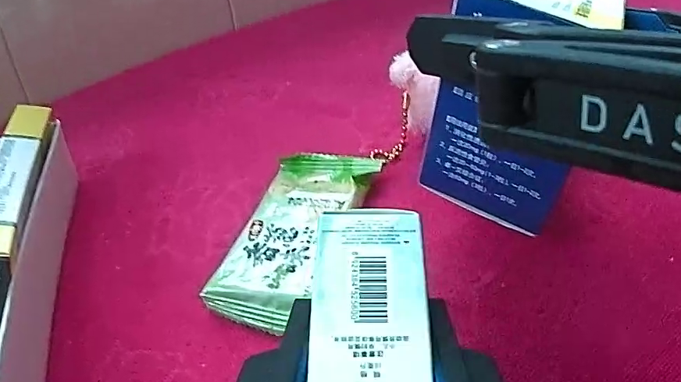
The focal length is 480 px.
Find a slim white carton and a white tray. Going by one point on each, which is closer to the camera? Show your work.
Slim white carton: at (372, 348), depth ≈ 9.5 cm
White tray: at (53, 178), depth ≈ 19.3 cm
Comparison: 9.5 < 19.3
Answer: slim white carton
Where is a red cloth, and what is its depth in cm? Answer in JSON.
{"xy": [568, 365], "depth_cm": 14.2}
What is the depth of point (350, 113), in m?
0.270
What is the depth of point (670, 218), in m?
0.186
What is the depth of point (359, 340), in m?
0.096
